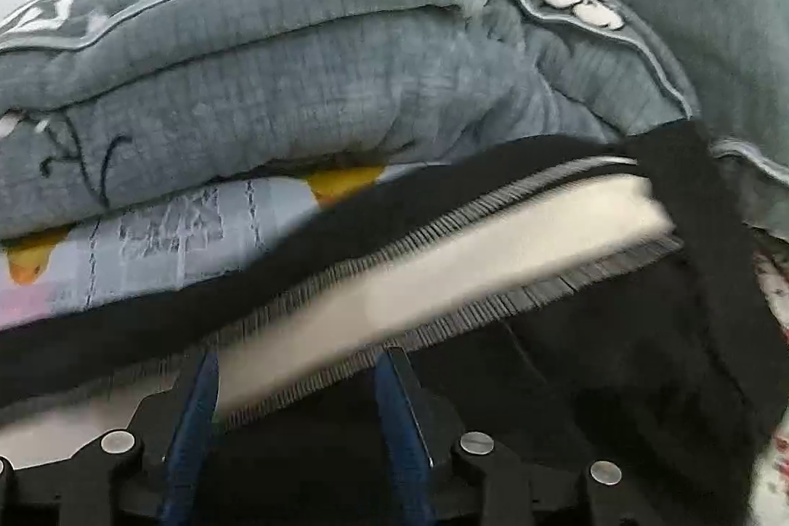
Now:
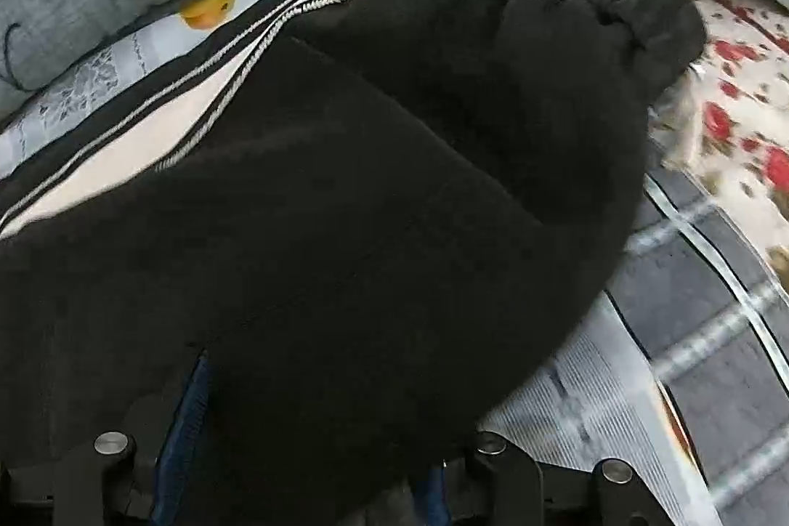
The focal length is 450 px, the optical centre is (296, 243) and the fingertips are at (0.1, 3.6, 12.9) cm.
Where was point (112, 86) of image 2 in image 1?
[215, 239]
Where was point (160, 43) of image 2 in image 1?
[280, 212]
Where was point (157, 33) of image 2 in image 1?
[278, 196]
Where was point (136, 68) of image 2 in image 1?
[247, 229]
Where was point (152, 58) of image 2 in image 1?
[269, 225]
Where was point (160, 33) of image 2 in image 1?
[281, 198]
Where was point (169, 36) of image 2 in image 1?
[293, 208]
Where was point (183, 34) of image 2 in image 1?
[310, 211]
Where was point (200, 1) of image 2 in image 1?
[328, 173]
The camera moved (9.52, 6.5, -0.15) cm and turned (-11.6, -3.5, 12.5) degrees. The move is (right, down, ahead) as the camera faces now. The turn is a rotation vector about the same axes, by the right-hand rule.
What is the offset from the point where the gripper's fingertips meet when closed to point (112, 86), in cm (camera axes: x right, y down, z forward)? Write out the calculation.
Same point in image 1: (215, 239)
Lens distortion: too large to triangulate
Estimated depth: about 29.7 cm
Right of the camera: about -13.5 cm
Down from the camera: about -11.6 cm
Offset = (right, down, depth) - fingertips = (-13.5, -11.6, 29.7) - (0.1, 3.6, 12.9) = (-13.6, -15.2, 16.8) cm
Is that point where the fingertips would close? no
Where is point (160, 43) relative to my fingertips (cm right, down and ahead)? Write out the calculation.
Same point in image 1: (280, 212)
Lens distortion: too large to triangulate
Estimated depth: about 28.7 cm
Right of the camera: about -9.7 cm
Down from the camera: about -14.2 cm
Offset = (right, down, depth) - fingertips = (-9.7, -14.2, 28.7) - (0.1, 3.6, 12.9) = (-9.8, -17.8, 15.8) cm
Is that point where the fingertips would close? no
